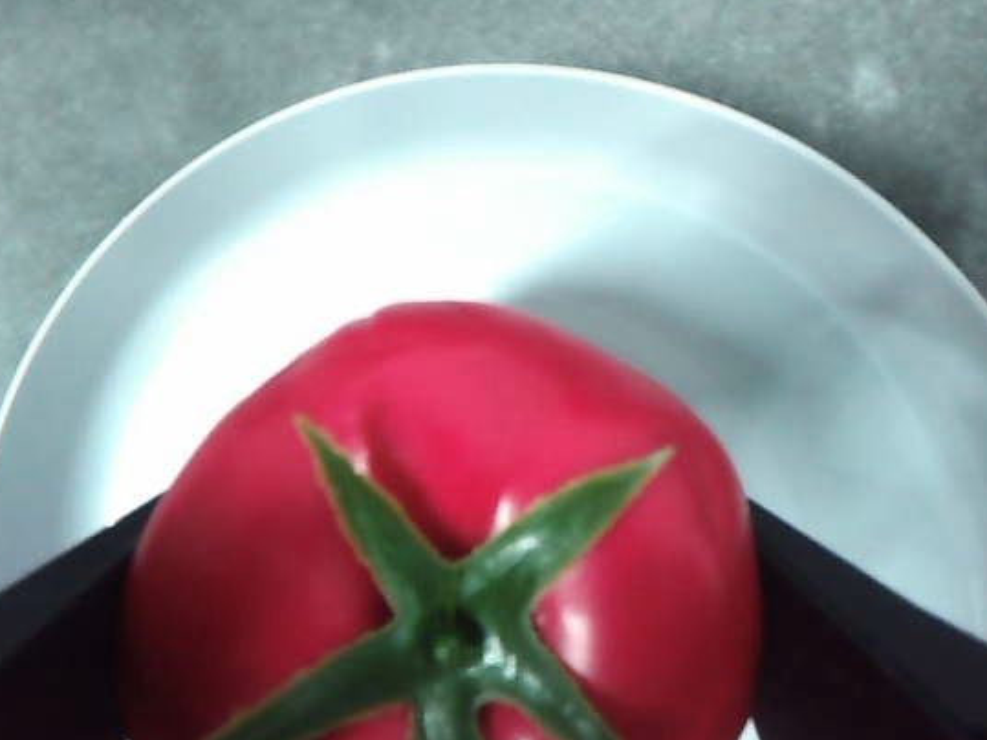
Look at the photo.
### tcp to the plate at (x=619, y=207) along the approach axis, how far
37 millimetres

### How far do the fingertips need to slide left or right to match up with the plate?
30 millimetres right

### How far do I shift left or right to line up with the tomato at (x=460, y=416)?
1 millimetre right

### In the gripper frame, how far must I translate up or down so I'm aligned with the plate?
37 millimetres up

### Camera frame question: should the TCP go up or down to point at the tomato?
Up

